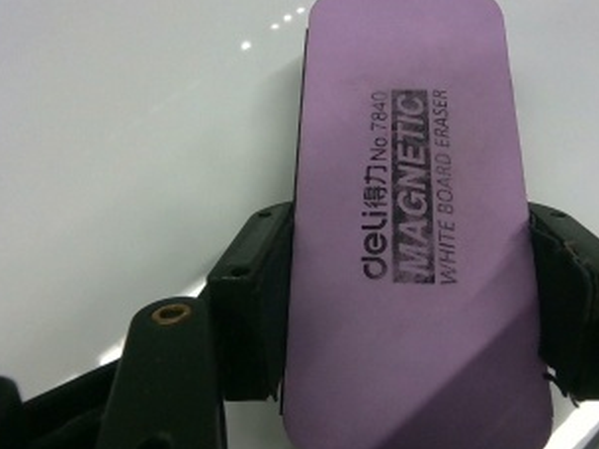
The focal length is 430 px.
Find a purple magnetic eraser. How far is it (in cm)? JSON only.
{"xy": [416, 384], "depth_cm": 7.6}
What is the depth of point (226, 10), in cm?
15.1
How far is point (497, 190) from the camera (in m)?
0.086
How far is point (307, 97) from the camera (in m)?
0.095
